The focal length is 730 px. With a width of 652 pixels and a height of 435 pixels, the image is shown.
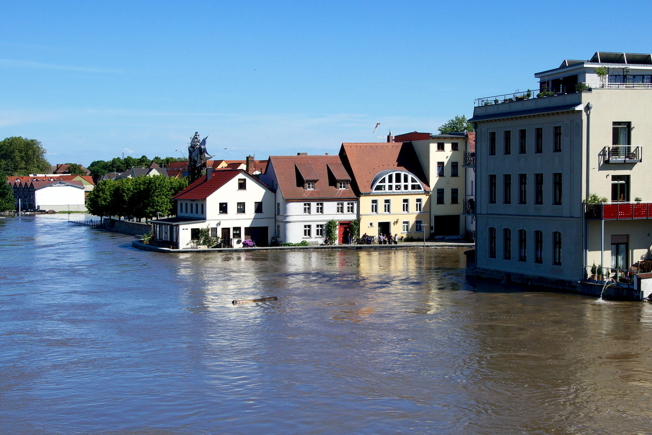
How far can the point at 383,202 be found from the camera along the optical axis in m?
68.9

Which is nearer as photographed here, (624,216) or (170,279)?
(624,216)

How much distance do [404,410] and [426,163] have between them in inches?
2100

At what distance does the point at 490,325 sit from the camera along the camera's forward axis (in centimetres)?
2979

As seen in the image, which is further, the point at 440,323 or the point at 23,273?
the point at 23,273

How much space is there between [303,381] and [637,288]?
20.5m

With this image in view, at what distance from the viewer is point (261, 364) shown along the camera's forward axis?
2368 cm

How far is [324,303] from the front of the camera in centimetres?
3610

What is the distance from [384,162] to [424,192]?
17.6 feet

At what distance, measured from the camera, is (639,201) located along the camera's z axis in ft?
123

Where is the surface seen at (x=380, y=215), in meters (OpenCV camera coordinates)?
(5.16, -0.14, 68.80)

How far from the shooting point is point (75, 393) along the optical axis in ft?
68.6

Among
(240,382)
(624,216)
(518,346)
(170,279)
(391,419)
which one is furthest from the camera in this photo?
(170,279)

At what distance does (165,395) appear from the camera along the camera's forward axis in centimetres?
2054

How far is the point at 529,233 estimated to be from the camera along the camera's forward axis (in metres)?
41.8

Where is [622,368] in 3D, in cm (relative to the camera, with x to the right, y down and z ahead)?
(932, 476, 2236)

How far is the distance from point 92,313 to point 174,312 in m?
3.79

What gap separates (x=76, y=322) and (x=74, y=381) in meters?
10.3

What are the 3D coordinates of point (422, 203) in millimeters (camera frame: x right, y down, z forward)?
(9234, -1319, 69433)

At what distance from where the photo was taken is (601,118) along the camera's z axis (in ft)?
124

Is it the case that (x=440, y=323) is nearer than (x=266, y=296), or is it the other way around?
(x=440, y=323)

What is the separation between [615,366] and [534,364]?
2.51 meters

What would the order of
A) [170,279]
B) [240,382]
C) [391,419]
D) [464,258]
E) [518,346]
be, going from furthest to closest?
1. [464,258]
2. [170,279]
3. [518,346]
4. [240,382]
5. [391,419]
